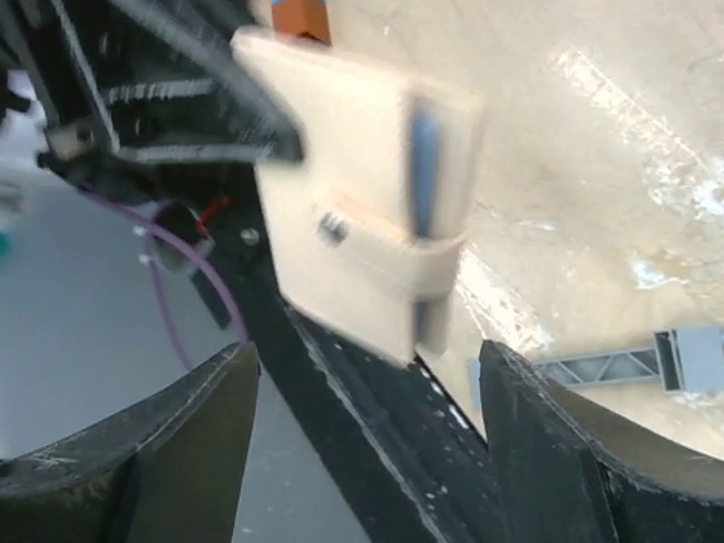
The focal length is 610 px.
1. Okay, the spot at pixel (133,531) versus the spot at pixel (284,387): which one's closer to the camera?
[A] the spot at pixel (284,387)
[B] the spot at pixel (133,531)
B
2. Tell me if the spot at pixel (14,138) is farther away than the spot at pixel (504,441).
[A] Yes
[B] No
A
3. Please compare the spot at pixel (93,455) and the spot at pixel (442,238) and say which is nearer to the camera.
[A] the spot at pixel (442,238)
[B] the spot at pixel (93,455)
B
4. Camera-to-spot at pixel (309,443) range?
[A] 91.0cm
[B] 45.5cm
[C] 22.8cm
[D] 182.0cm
B
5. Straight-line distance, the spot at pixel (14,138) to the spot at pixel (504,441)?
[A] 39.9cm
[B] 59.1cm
A
